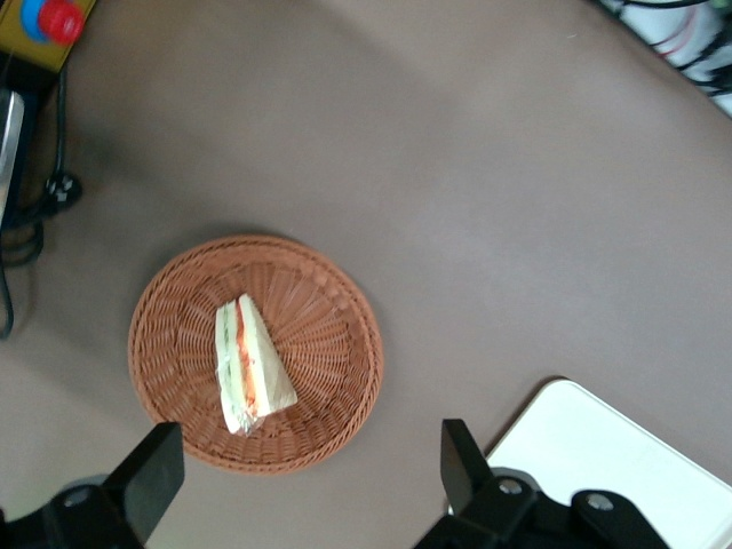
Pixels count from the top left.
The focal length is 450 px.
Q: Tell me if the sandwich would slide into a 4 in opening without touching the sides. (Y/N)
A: Y
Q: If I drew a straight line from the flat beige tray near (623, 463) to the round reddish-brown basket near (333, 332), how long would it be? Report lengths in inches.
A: 17.5 in
